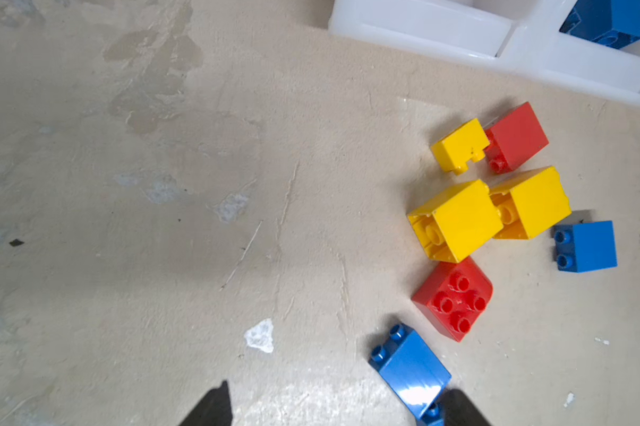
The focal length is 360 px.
For someone behind the camera facing the same way, is the blue brick at [432, 422] on their left-hand side?
No
Scanning the gripper right-to-left across the camera view, does it line up with the blue lego at [403, 358] after or before crossing where it is now?
Before
In the camera image, with column numbers increasing rightward, does the red lego at [453, 296] have a smaller or larger column number than the gripper?
Larger
